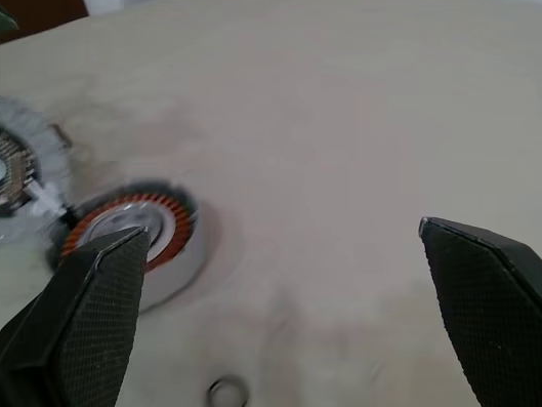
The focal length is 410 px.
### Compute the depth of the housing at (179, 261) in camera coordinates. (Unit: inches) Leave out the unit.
8.1

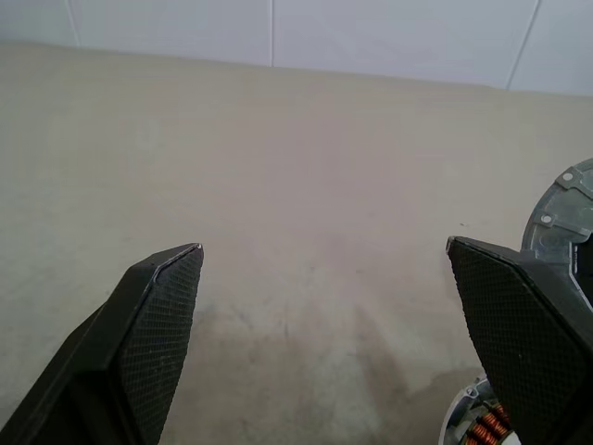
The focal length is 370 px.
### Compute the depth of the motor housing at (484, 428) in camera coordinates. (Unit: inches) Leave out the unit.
5.0

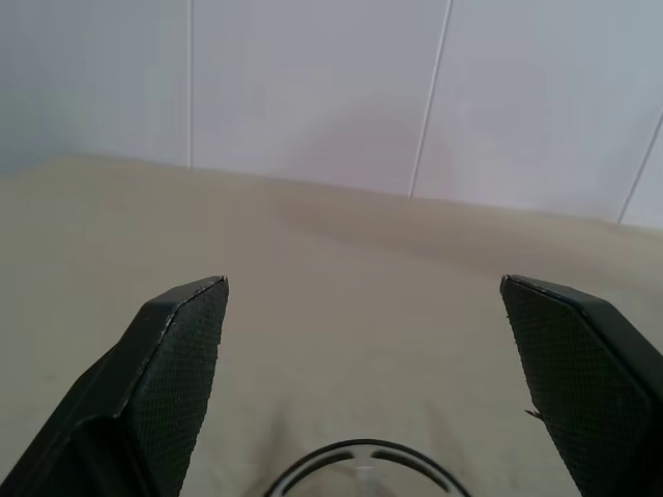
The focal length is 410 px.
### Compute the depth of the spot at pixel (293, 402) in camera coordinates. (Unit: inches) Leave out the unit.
8.6

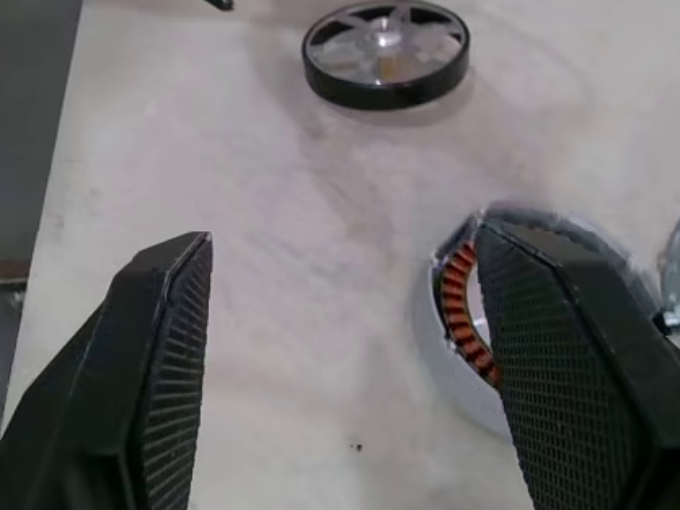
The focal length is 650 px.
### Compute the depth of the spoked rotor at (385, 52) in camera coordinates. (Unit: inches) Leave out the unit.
12.7

